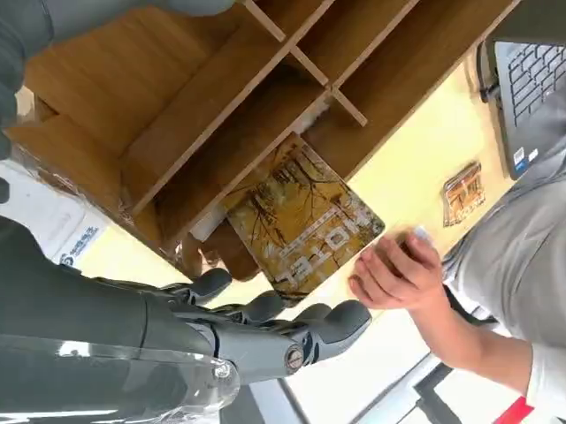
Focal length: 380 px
How much distance lies between the wooden compartment box @ [156, 115] and the point at [527, 271], point to point? Measure in centimeters. 85 centimetres
Let me know whether the point at [434, 77] is farther from the camera than 30 centimetres. True or false? False
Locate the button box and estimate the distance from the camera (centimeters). No button box in view, so I can't say.
